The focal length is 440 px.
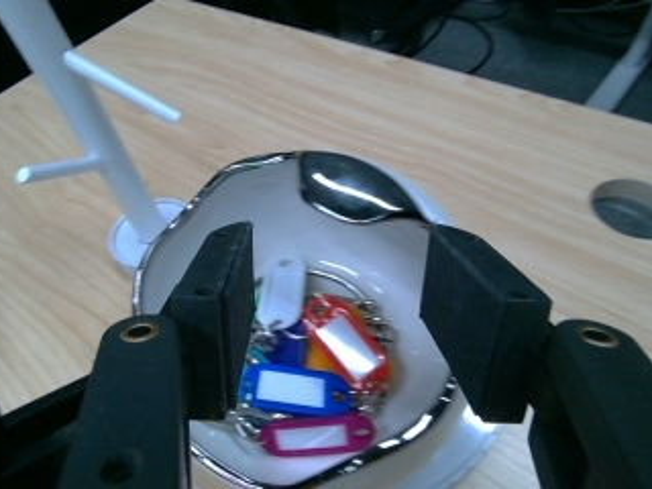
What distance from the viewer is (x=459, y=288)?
89mm

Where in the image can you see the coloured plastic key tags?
[320, 377]

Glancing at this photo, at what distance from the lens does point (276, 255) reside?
224mm

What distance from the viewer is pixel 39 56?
17.9 centimetres

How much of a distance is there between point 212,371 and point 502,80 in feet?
5.107

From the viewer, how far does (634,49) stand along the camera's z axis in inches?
51.43

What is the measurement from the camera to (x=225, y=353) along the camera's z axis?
7.7cm

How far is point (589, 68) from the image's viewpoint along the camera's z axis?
1416 millimetres

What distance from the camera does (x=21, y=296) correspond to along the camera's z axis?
0.282 metres

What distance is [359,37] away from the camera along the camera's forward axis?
61.56 inches

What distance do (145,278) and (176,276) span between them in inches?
0.62

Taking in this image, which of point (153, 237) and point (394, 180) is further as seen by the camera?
point (153, 237)

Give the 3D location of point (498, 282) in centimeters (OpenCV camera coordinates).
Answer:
(3.0, 0.7, 8.0)

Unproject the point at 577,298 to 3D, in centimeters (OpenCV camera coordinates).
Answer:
(13.8, 3.0, 25.0)

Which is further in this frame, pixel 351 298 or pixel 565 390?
pixel 351 298

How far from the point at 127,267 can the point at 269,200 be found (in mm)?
133

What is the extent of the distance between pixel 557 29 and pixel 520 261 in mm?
1639

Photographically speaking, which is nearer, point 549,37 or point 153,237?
point 153,237
